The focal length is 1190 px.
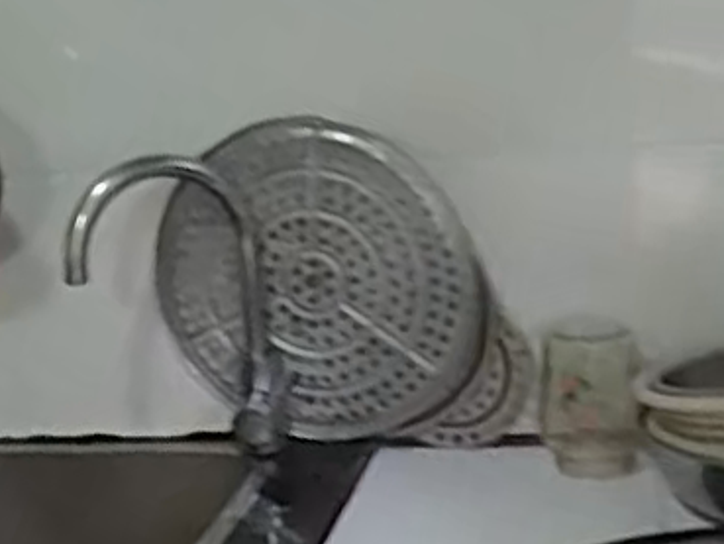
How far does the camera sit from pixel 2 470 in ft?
4.711

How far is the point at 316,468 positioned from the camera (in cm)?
126.1

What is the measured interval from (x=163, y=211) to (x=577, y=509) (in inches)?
20.44

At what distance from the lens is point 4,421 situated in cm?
140.5

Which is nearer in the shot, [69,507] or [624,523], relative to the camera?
[624,523]

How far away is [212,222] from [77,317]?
8.99 inches

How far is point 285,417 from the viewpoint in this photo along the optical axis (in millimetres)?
1293

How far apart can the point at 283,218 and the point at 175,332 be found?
0.203m

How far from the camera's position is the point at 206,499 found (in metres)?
1.350

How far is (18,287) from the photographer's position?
1.365 m

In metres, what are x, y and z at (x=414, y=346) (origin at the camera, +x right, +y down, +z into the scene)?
(0.055, 0.077, 1.230)

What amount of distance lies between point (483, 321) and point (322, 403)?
21.1cm

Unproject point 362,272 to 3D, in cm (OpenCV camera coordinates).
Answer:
(0.0, 0.0, 123.1)

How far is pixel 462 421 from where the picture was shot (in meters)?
1.266

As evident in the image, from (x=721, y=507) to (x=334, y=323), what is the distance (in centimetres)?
43.8

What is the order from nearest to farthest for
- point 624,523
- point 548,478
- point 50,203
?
point 624,523
point 548,478
point 50,203

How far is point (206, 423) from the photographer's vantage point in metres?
1.323

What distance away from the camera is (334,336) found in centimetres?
125.3

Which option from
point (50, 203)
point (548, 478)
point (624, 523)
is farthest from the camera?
point (50, 203)

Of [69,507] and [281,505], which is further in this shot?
[69,507]

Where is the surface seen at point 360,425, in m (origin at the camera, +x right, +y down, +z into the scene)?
(-0.002, 0.165, 1.290)

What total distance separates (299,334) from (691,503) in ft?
1.460

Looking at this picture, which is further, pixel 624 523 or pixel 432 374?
pixel 432 374
